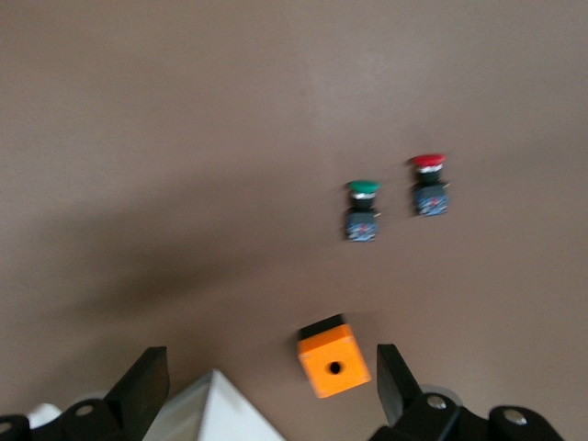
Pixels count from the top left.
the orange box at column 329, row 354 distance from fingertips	34.0 centimeters
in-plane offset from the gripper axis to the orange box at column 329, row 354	right: 5.9 centimeters; down: 15.4 centimeters
